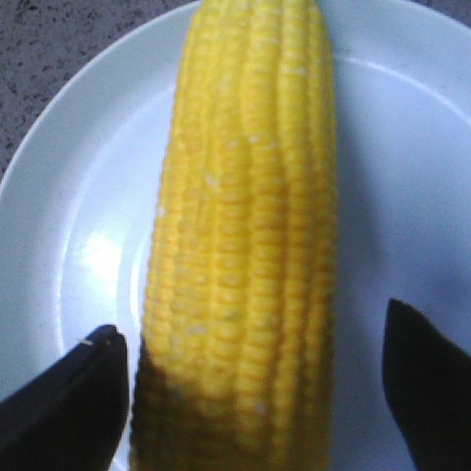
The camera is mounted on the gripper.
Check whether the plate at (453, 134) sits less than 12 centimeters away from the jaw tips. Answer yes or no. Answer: yes
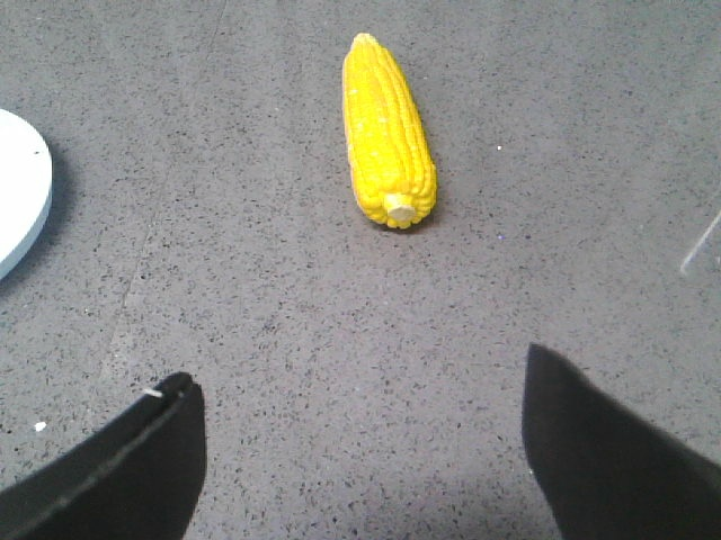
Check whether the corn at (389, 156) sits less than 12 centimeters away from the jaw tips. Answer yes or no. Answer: no
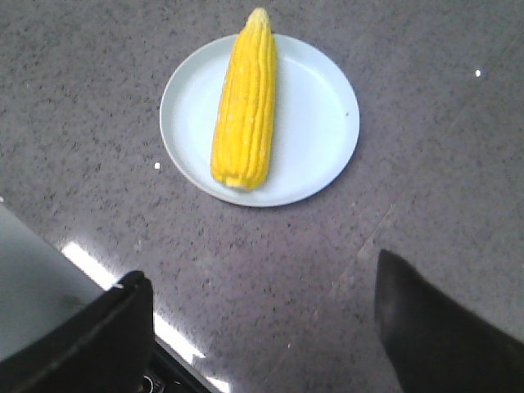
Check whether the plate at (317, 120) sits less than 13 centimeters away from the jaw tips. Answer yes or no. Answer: no
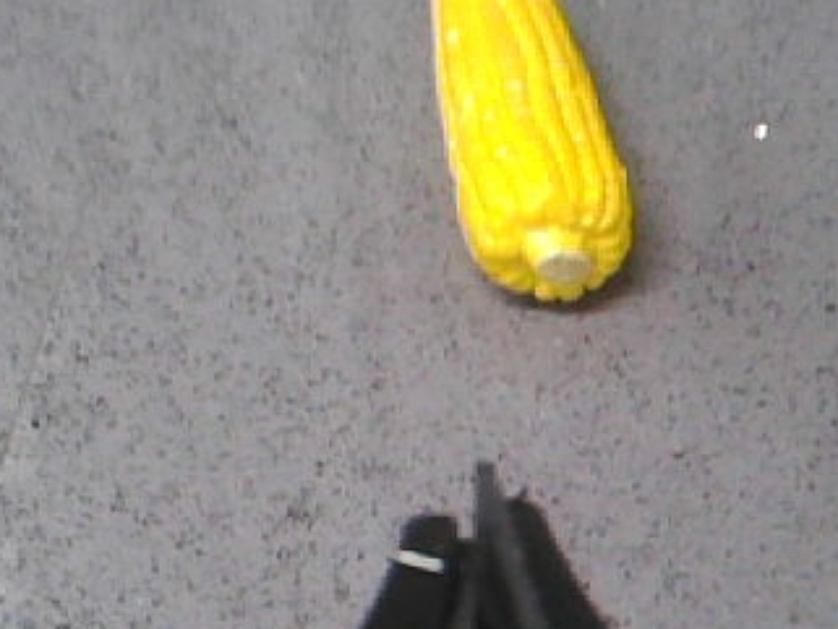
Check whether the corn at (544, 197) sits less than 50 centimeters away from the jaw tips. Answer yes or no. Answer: yes
